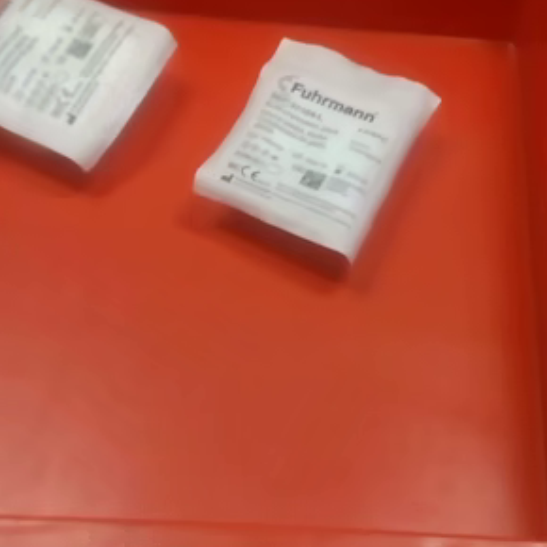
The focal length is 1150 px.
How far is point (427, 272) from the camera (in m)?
0.458
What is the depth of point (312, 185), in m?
0.439
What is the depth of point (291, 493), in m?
0.408
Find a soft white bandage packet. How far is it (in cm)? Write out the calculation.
Position in the image: (308, 161)
Endpoints: (247, 104), (391, 183)
Size in the image = √((391 − 247)² + (183 − 104)²) = 164 px
Physical size ≈ 6.6 cm
Depth = focal length × physical size ÷ size in the image = 1150 × 6.6 ÷ 164 = 46.3 cm
